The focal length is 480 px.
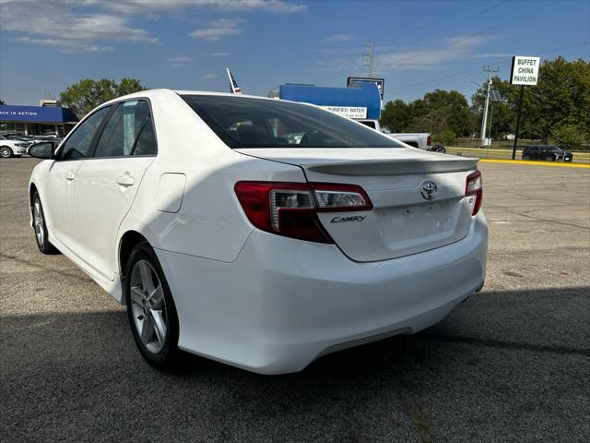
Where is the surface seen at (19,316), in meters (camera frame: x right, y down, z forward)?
(-2.00, 0.69, 3.51)

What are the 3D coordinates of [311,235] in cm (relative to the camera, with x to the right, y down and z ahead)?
(7, 6, 203)

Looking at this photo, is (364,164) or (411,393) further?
(411,393)

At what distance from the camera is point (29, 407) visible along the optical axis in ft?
7.79

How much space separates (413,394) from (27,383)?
2068mm

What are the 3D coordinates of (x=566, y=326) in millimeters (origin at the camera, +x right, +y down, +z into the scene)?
(1949, 751, 3461)

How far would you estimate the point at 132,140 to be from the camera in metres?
3.14

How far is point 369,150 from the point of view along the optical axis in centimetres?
271

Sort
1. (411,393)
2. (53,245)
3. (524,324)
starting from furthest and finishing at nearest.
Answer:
(53,245) → (524,324) → (411,393)

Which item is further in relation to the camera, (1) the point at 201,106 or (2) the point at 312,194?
(1) the point at 201,106

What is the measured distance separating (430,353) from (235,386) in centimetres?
123

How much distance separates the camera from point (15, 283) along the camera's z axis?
422 cm

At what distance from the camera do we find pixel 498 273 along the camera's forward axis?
188 inches

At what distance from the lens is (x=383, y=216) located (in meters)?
2.23

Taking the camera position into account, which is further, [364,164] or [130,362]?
[130,362]

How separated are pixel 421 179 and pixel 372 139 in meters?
0.93

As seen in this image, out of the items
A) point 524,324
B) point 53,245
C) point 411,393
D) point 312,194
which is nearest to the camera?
point 312,194

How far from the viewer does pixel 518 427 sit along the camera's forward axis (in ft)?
7.45

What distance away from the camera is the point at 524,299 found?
4.03 metres

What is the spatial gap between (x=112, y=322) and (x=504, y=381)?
258 cm

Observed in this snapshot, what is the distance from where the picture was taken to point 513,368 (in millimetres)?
2836

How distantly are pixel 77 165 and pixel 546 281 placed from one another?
4.24 meters

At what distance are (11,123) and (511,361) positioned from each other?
78084 millimetres
